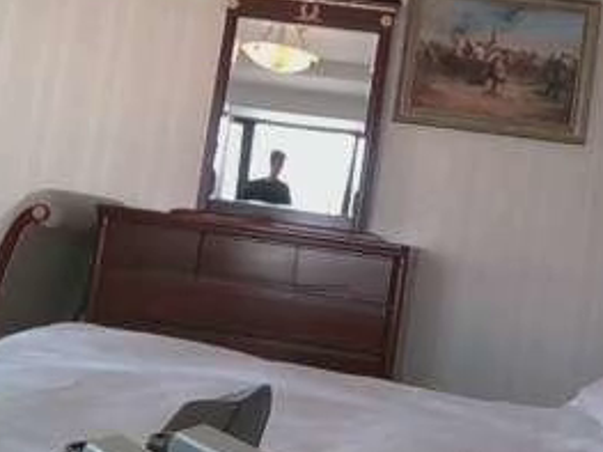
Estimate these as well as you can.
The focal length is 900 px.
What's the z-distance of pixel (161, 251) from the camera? 11.1 ft
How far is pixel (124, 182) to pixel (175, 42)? 2.1 ft
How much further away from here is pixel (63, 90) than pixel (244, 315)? 2.3 ft
